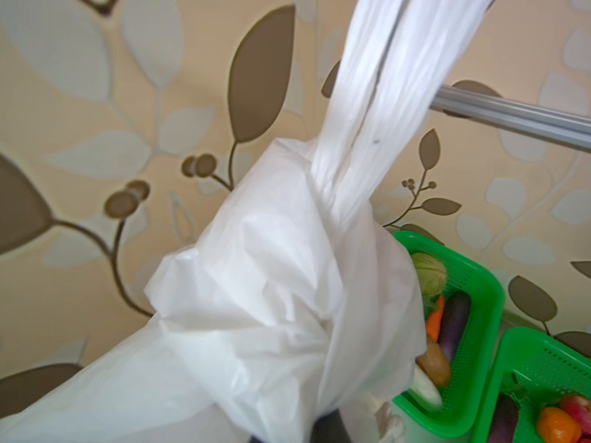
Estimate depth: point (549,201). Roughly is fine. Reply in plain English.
Approximately 44 cm.
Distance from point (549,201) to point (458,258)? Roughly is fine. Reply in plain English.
My estimate is 20 cm.
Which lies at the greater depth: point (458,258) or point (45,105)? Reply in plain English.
Point (458,258) is further away.
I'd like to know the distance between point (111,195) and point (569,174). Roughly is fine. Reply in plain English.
It comes to 65 cm.
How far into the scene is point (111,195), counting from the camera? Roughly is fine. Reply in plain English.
It's 23 cm away.
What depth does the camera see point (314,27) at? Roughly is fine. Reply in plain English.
Looks like 33 cm.
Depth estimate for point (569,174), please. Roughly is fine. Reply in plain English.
It's about 40 cm away.
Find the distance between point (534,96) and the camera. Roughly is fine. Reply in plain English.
It's 39 cm away.
